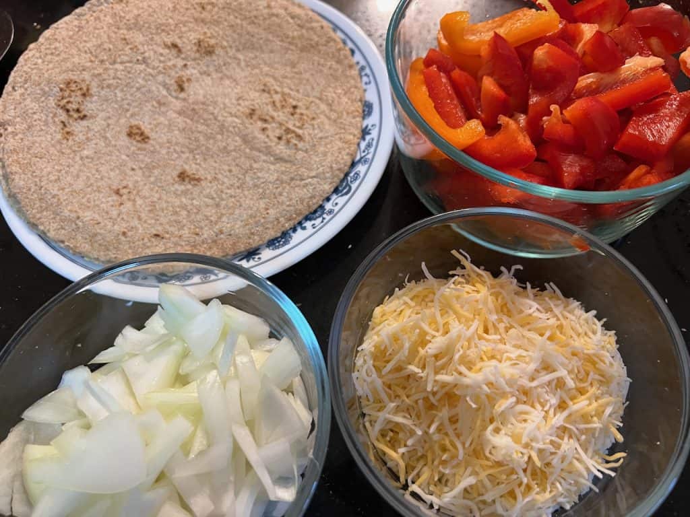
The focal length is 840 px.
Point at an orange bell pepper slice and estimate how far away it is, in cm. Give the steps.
Position in the image: (501, 25)
Opposite edges: (443, 35), (559, 21)
Span in the image = sqrt((559 - 443)^2 + (35 - 21)^2) = 117 px
Physical span ≈ 6.6 cm
Depth = focal length * physical span / span in the image = 840 * 6.6 / 117 = 47.4 cm
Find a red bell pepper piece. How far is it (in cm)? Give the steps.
Position in the image: (549, 83)
Opposite edges: (532, 136), (560, 50)
Span in the image = sqrt((560 - 532)^2 + (136 - 50)^2) = 90 px
Physical span ≈ 4.9 cm
Depth = focal length * physical span / span in the image = 840 * 4.9 / 90 = 45.7 cm
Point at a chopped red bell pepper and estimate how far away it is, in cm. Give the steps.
Position in the image: (615, 76)
Opposite edges: (573, 92), (662, 59)
Span in the image = sqrt((662 - 573)^2 + (92 - 59)^2) = 95 px
Physical span ≈ 5.3 cm
Depth = focal length * physical span / span in the image = 840 * 5.3 / 95 = 46.9 cm
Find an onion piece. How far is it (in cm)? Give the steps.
Position in the image: (100, 460)
Opposite edges: (36, 482), (143, 440)
Span in the image = sqrt((143 - 36)^2 + (482 - 440)^2) = 115 px
Physical span ≈ 5.0 cm
Depth = focal length * physical span / span in the image = 840 * 5.0 / 115 = 36.5 cm
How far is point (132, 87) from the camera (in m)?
0.56
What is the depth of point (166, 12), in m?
0.59
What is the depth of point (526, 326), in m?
0.42
